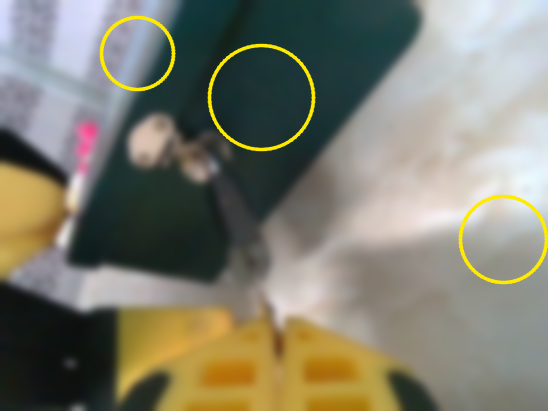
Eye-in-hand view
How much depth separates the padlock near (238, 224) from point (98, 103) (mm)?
About 656 mm.
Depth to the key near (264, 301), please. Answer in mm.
About 97 mm.
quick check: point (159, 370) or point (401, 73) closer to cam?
Point (159, 370).
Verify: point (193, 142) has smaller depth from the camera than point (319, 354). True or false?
False.
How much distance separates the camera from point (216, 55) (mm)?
About 104 mm.
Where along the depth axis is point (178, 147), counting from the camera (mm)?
About 120 mm.
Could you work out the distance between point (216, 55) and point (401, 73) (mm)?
About 65 mm.
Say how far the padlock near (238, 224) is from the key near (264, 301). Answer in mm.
About 24 mm.
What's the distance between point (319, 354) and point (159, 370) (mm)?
About 32 mm.
